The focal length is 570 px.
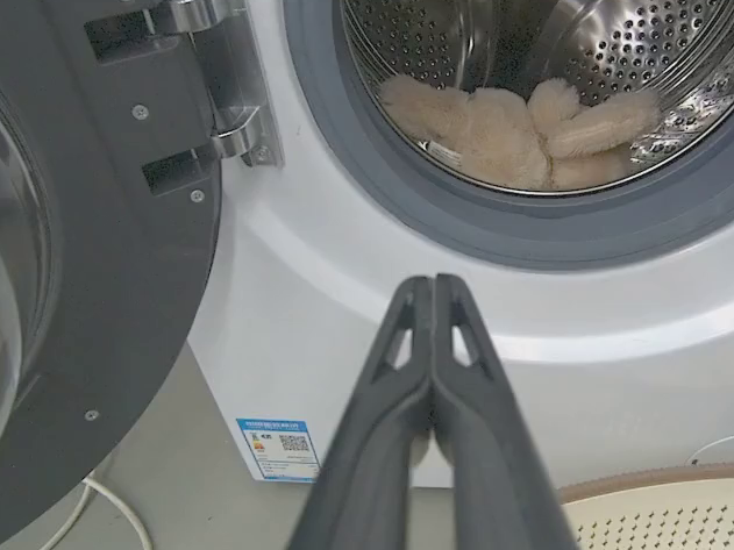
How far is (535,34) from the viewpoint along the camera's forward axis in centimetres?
67.2

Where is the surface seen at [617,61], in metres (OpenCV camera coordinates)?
(0.309, -0.269, 0.669)

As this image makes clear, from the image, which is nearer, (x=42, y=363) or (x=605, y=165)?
(x=42, y=363)

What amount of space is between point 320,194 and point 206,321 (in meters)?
0.154

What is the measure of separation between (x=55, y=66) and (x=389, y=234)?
0.226m

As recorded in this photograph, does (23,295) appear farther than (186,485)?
No

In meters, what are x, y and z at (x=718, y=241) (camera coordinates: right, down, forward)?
(0.246, -0.023, 0.371)

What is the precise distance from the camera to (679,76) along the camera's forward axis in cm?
64.0

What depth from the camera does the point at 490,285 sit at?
17.04 inches

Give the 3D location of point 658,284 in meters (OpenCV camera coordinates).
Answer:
(0.216, 0.008, 0.402)

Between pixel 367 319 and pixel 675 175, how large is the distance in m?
0.262

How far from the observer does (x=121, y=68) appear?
29.2cm

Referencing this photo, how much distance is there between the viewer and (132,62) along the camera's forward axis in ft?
0.959

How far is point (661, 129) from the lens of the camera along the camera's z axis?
46.0cm

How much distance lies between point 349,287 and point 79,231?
191mm

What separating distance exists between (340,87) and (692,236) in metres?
0.261

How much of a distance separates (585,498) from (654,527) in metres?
0.089

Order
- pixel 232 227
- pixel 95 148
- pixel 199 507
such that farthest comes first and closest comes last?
pixel 199 507, pixel 232 227, pixel 95 148

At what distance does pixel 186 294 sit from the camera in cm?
37.1

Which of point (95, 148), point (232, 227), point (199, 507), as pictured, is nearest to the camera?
point (95, 148)

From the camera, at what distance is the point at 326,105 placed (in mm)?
363

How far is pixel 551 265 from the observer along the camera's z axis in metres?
0.412

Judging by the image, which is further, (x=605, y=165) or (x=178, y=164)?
(x=605, y=165)
